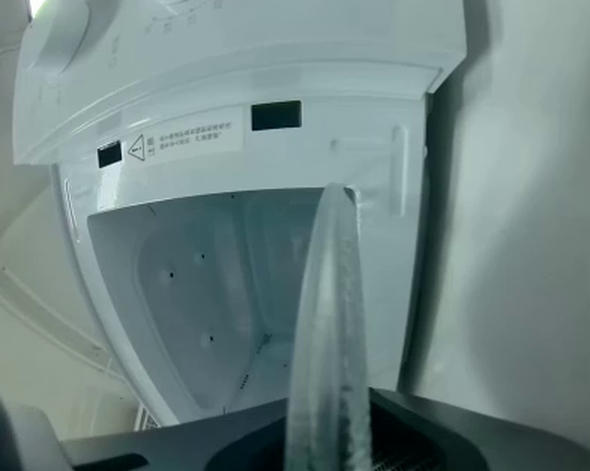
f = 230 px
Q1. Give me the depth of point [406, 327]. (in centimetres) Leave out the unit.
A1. 11

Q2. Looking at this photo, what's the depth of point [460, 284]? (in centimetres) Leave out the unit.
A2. 9

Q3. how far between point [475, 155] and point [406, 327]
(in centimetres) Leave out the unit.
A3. 9

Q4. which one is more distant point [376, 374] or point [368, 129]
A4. point [376, 374]

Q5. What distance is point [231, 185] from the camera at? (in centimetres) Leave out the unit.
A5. 11

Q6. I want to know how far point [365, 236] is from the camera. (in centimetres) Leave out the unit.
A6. 10

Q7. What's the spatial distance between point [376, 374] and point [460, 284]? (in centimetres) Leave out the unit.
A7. 8

